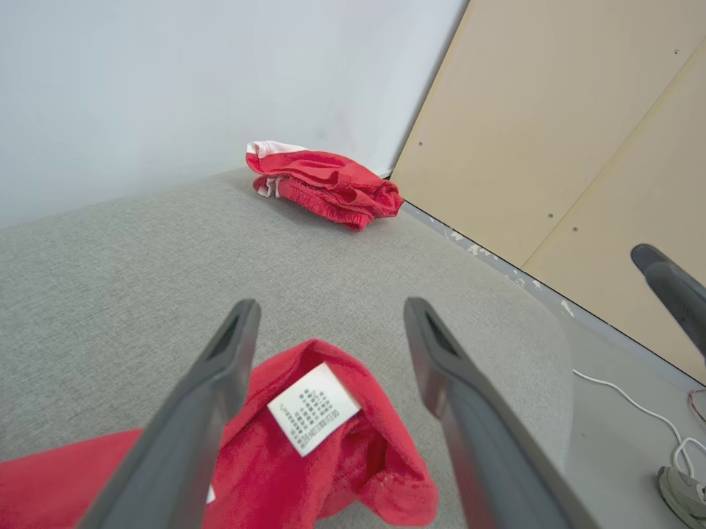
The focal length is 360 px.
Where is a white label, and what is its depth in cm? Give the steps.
Pixel: (312, 407)
Endpoints: (283, 432), (343, 384)
Size in the image = sqrt((343 - 283)^2 + (432 - 384)^2) = 77 px
Real size ≈ 2.9 cm
Distance = focal length * real size / size in the image = 360 * 2.9 / 77 = 13.6 cm
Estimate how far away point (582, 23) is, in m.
0.808
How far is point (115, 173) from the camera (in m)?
0.525
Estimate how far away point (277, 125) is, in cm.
73.4
